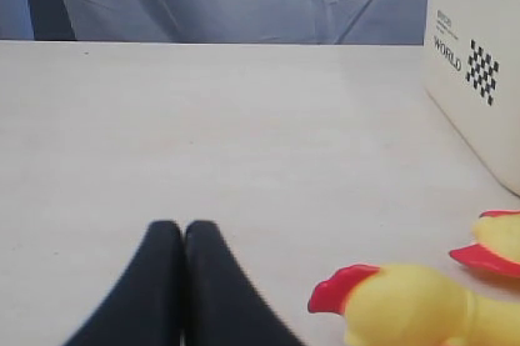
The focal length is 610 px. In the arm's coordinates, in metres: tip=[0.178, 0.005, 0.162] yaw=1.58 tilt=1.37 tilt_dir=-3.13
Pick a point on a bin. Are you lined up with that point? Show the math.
Bin: at (518, 104)
Spot straight below the gripper: below the picture
Offset right in the picture ≈ 0.222 m
Offset up in the picture ≈ 0.261 m
Picture right, in the arm's axes = (cos(yaw), sin(yaw)) = (cos(1.58), sin(1.58)) = (-0.009, 1.000)
Picture up, in the arm's axes = (-sin(yaw), cos(yaw)) = (-1.000, -0.009)
Move = offset right × picture right + offset up × picture up = 0.222 × (-0.009, 1.000) + 0.261 × (-1.000, -0.009) = (-0.263, 0.220) m
Goal = tip + move = (0.178, 0.005) + (-0.263, 0.220) = (-0.085, 0.225) m
Distance to move = √((-0.263)² + 0.220²) = 0.343 m
Lined up (within 0.02 m)? 0.343 ≥ 0.02, so no
